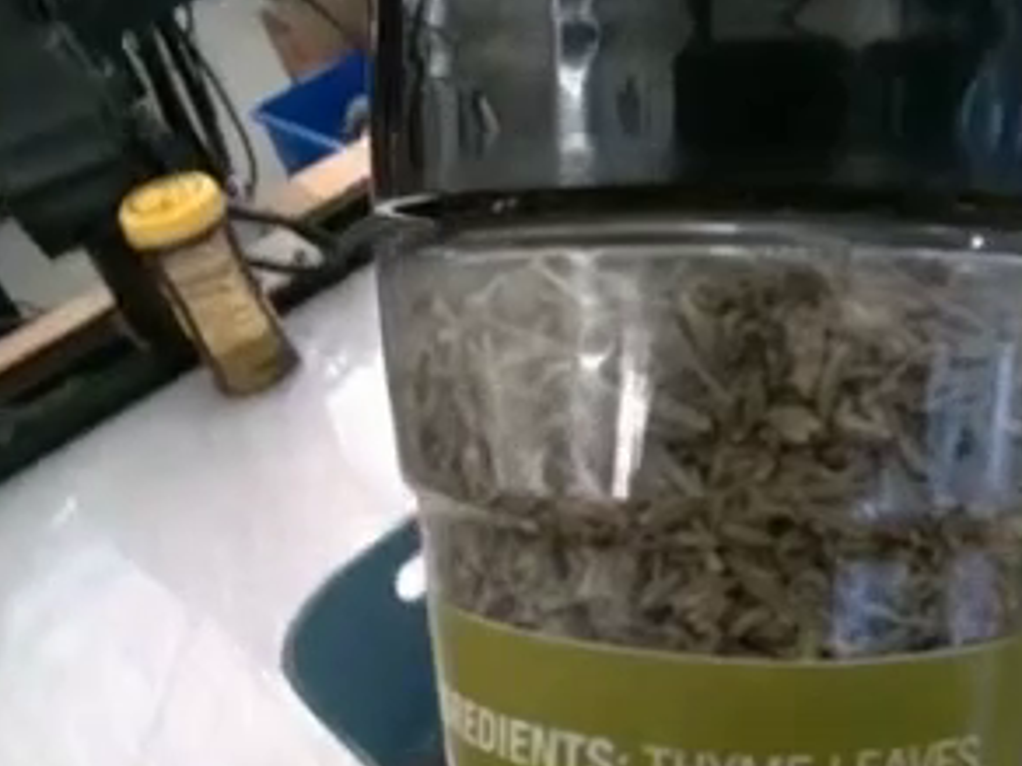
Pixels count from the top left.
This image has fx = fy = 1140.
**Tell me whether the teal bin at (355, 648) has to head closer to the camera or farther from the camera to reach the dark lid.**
Closer

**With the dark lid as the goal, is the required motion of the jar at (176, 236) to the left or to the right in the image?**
Right

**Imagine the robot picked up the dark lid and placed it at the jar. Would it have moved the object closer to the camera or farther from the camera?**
Farther

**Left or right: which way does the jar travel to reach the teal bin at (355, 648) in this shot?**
Right

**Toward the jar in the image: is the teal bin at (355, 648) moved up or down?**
Up

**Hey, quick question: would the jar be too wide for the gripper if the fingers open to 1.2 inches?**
Yes

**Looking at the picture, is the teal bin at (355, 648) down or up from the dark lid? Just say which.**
Down

